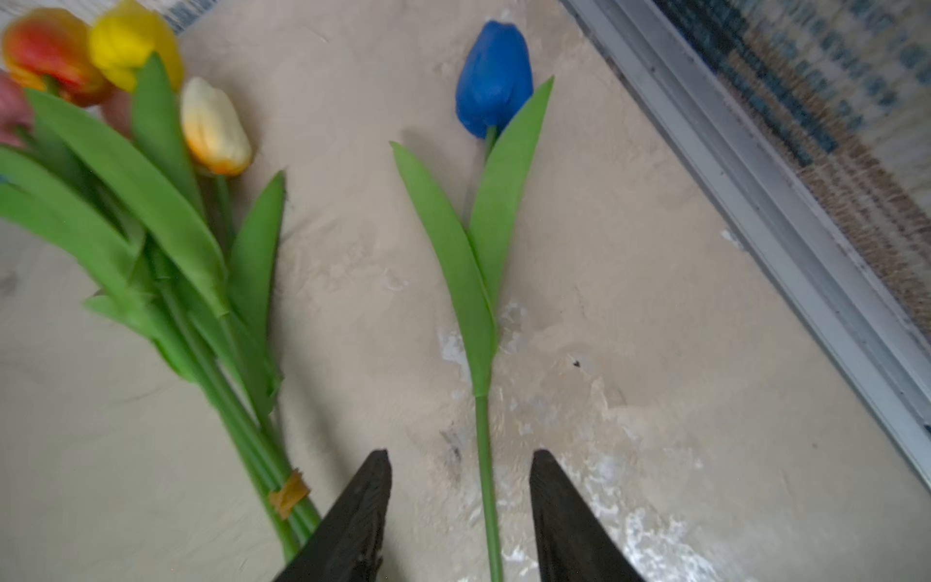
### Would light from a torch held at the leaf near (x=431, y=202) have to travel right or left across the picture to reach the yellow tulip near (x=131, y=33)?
left

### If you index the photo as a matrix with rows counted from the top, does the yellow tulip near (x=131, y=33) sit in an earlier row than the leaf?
yes

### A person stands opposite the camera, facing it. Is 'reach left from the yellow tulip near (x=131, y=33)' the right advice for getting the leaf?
yes

